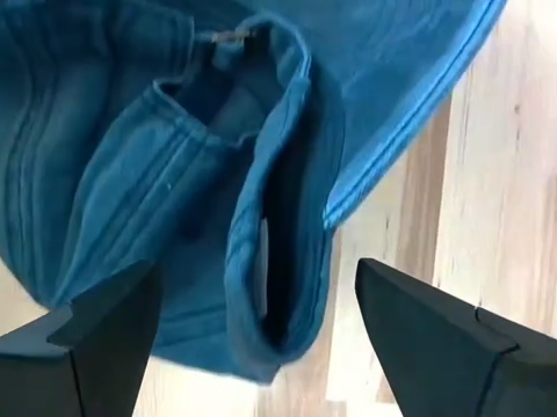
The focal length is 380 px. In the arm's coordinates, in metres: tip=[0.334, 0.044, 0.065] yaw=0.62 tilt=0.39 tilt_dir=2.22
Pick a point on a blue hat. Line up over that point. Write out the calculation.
Blue hat: pixel (178, 131)
Spot straight below the gripper: (267, 276)
Error right in the image ≈ -0.031 m
Error up in the image ≈ 0.051 m
Image right, in the arm's axes = (cos(yaw), sin(yaw)) = (cos(0.62), sin(0.62)) = (0.814, 0.581)
Image up, in the arm's axes = (-sin(yaw), cos(yaw)) = (-0.581, 0.814)
Move = error right × image right + error up × image up = -0.031 × (0.814, 0.581) + 0.051 × (-0.581, 0.814) = (-0.055, 0.024) m
Target = tip + move = (0.334, 0.044) + (-0.055, 0.024) = (0.279, 0.068) m
Length of the move = √((-0.055)² + 0.024²) = 0.060 m
Lined up before the move (within 0.02 m)? 0.060 ≥ 0.02, so no
